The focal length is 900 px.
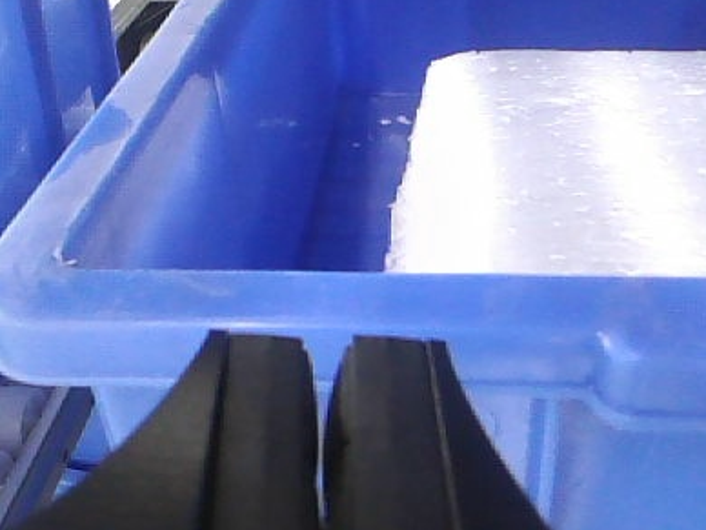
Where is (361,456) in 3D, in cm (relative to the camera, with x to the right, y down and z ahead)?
(0.1, 1.8, 8.8)

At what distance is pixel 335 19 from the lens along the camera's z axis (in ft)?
1.893

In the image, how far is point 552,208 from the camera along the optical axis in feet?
1.133

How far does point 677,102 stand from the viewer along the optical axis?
0.427 m

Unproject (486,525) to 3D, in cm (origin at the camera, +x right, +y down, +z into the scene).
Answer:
(1.1, 2.2, 8.1)

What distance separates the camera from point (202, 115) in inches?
10.89

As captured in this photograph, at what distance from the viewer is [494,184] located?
36.4cm

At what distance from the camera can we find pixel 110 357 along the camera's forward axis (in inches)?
5.71

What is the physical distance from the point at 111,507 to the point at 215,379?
23 millimetres

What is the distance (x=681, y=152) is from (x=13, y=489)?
30.6cm

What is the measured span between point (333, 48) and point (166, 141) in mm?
365

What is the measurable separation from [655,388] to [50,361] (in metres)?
0.097

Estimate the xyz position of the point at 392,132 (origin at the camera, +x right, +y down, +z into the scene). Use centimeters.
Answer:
(2.5, -8.5, 57.1)

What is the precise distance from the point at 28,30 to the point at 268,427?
41.9 cm

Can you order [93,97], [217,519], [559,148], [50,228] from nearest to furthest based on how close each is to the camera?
[217,519] → [50,228] → [559,148] → [93,97]

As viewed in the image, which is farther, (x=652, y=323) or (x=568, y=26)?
(x=568, y=26)

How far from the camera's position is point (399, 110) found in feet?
1.961

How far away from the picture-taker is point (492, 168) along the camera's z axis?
377 mm

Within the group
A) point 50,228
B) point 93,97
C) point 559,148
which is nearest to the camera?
point 50,228

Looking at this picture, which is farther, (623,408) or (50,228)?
(50,228)

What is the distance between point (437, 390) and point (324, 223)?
0.379 m

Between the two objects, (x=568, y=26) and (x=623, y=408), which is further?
(x=568, y=26)

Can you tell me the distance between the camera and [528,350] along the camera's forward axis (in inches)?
5.28
